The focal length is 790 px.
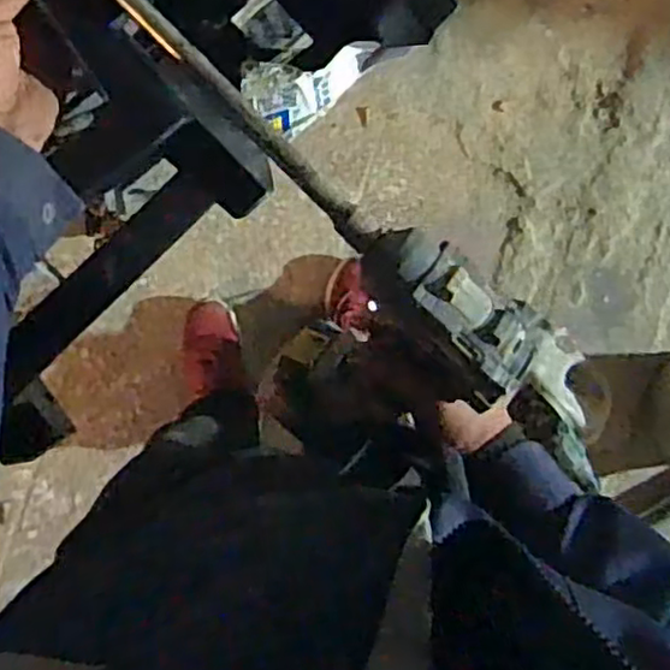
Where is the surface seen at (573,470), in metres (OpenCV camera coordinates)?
(0.406, 0.217, 1.391)

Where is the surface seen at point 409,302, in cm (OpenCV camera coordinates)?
(4.6, -2.4, 48.8)

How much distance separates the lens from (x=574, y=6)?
4.672 feet

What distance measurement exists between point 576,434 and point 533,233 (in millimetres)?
380

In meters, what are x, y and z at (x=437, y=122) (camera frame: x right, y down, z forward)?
(0.197, -0.415, 1.463)

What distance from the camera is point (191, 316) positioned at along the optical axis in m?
1.423

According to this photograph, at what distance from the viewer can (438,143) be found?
4.822 feet

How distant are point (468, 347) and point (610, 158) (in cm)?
114.8

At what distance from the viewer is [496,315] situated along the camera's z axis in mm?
499

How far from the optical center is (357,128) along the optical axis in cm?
144.7

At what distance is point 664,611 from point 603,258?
3.649 feet

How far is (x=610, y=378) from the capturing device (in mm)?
1508

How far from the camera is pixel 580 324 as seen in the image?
5.082ft

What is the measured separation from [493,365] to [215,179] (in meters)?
0.221

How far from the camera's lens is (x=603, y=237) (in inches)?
60.06

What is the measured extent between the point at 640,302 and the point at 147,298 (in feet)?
3.118

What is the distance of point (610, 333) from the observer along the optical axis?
61.27 inches
